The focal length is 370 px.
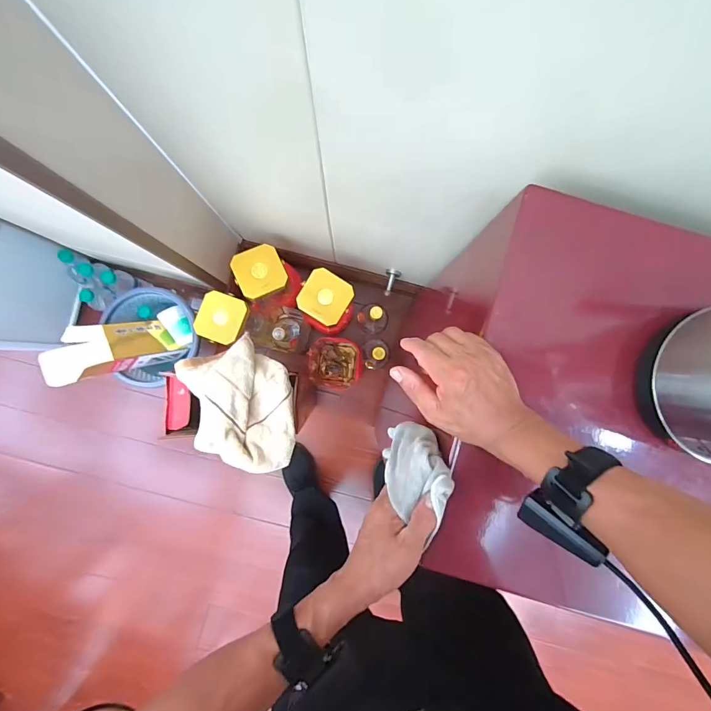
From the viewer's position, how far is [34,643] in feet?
4.644

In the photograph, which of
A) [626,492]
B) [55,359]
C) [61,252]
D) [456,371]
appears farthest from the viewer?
[61,252]

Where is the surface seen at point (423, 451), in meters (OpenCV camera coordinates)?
(0.070, 0.100, 0.387)

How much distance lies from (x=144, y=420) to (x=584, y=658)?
2057mm

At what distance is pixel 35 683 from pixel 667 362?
2.183 m

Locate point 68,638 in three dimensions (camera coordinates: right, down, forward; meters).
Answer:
(-1.152, 1.134, 1.472)

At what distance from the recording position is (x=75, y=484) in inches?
67.63

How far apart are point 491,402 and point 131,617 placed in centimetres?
201.9

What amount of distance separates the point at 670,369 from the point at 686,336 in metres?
0.034

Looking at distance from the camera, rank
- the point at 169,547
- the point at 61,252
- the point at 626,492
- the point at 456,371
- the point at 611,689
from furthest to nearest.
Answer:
the point at 169,547
the point at 611,689
the point at 61,252
the point at 456,371
the point at 626,492

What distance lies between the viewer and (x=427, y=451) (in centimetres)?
38.6

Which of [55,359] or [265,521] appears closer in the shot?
[55,359]

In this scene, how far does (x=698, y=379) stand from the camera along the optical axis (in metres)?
0.327

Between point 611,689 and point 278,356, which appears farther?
point 611,689

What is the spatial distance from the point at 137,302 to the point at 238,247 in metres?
0.310

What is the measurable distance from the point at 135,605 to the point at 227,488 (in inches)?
24.69

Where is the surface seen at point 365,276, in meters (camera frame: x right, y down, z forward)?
(0.030, -0.243, 1.144)

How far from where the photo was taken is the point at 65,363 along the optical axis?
2.743ft

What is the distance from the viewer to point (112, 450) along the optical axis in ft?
5.819

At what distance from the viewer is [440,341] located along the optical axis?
37.5 centimetres

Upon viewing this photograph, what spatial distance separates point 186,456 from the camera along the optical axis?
6.432ft

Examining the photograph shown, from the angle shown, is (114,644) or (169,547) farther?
(169,547)

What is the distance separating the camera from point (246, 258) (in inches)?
35.50
